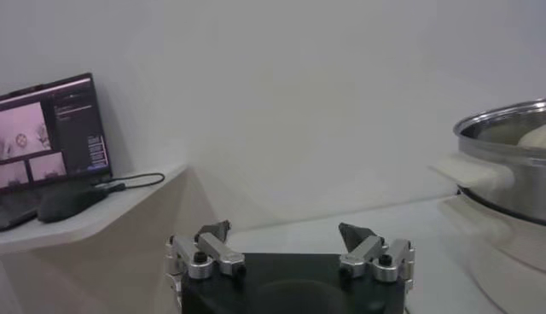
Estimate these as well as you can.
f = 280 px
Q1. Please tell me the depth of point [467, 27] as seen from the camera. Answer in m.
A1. 0.57

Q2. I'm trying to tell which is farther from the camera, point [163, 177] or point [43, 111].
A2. point [43, 111]

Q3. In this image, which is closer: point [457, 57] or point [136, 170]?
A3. point [457, 57]

